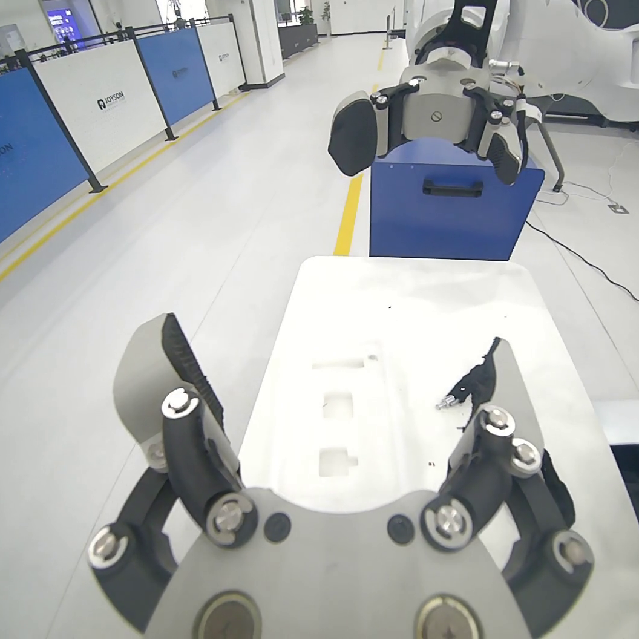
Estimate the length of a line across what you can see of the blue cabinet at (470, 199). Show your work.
Real size ≈ 40.6 cm
Opposite edges: (370, 196), (533, 202)
Size in pixels = √((533 - 370)² + (202 - 196)²) = 163 px
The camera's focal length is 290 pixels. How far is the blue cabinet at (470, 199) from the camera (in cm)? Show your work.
Distance = focal length × real size / size in pixels = 290 × 40.6 / 163 = 72.2 cm
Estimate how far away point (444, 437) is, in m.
0.468
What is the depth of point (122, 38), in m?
2.731
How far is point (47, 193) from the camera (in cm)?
232.0
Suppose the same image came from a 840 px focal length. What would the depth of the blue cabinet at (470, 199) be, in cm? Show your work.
Distance = focal length × real size / size in pixels = 840 × 40.6 / 163 = 209.2 cm
